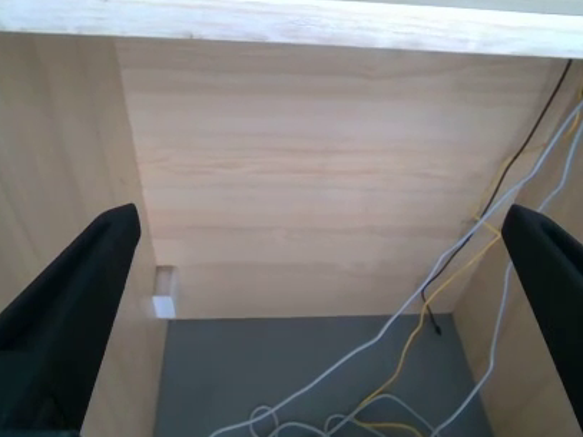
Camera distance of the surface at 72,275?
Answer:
100 mm.
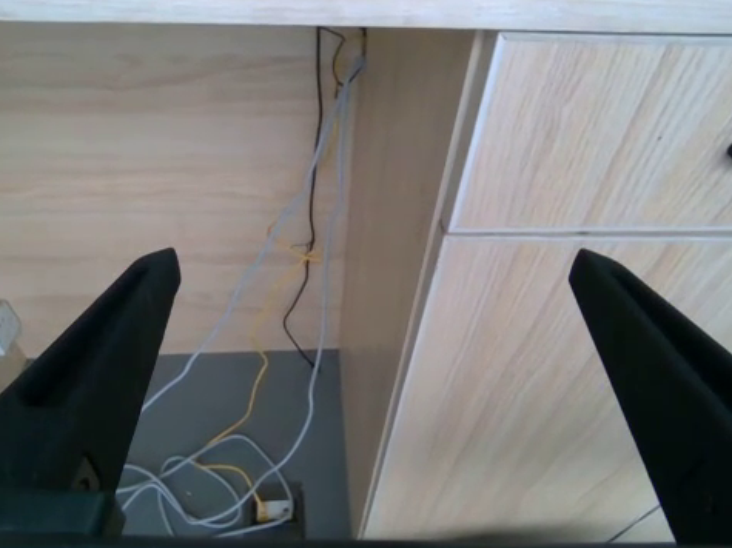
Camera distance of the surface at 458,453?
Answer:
575 mm.
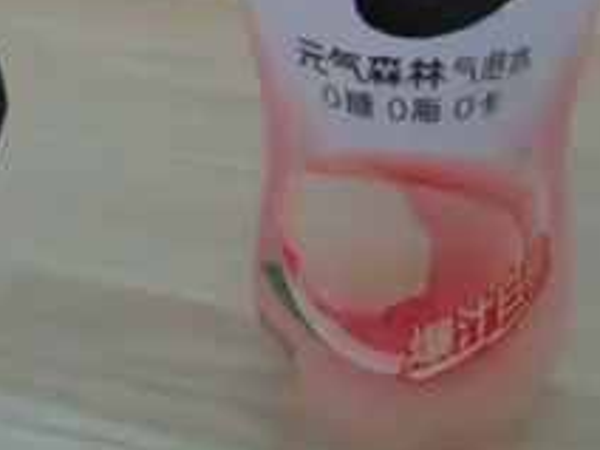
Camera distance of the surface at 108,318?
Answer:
232 mm.
